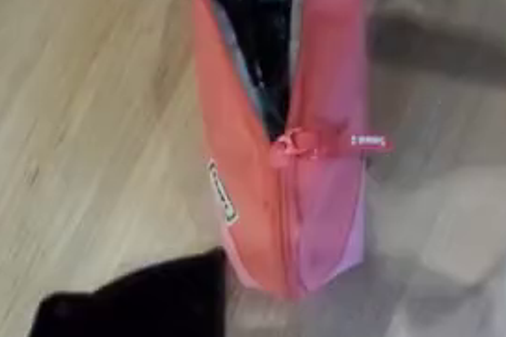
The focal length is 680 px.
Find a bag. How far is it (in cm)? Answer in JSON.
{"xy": [292, 229], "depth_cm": 33.1}
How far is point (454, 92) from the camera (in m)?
0.42
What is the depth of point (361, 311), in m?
0.41
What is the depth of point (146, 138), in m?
0.43
